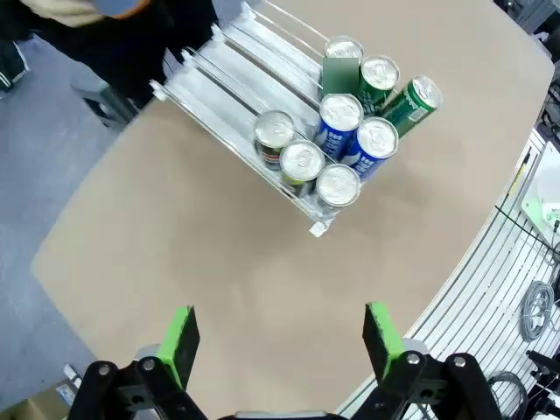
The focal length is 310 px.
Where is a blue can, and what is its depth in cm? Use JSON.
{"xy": [341, 111], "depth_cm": 36.2}
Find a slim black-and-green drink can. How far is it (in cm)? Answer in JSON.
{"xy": [380, 73], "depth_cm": 36.8}
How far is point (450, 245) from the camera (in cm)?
48.6
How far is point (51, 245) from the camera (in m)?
0.49
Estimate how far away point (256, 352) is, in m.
0.47
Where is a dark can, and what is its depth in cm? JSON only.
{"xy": [275, 129], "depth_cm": 37.9}
